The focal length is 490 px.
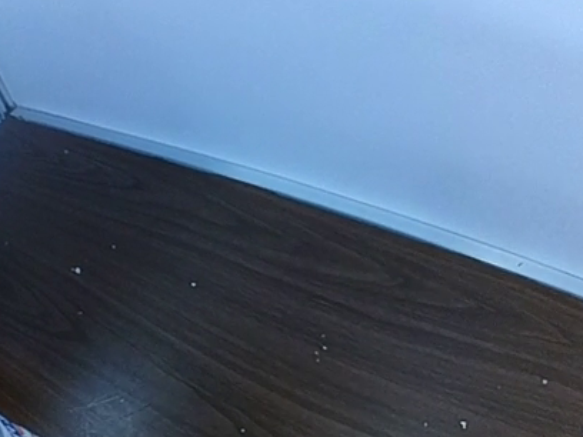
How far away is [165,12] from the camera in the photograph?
44.5 cm

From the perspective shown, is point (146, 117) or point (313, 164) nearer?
point (313, 164)

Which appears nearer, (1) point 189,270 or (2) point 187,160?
(1) point 189,270

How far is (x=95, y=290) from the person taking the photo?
0.470 m

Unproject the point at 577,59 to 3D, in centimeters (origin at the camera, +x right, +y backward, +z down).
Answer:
(20.2, -29.3, -11.8)

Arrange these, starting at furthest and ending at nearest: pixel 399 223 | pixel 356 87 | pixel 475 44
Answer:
pixel 399 223 → pixel 356 87 → pixel 475 44

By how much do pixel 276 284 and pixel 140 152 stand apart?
0.894ft

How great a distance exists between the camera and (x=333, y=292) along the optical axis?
44.6 centimetres

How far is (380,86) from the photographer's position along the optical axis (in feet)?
1.310

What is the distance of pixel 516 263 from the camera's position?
44.7 cm

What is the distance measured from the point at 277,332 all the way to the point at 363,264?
0.348ft

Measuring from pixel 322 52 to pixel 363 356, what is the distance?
10.39 inches

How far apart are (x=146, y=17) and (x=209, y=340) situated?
13.02 inches

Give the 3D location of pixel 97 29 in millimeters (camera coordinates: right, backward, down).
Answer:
(-223, -505, -222)

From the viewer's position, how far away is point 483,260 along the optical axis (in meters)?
0.453

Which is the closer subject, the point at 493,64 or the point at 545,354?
the point at 493,64

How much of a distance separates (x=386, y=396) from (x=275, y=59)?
313 mm

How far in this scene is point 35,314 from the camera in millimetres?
458

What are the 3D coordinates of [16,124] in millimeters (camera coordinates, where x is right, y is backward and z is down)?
(-440, -688, -158)

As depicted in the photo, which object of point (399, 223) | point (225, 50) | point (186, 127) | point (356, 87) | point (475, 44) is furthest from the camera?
point (186, 127)

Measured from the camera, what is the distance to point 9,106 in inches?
28.96

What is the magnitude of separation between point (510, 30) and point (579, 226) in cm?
19.7

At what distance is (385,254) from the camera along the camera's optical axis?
0.467m
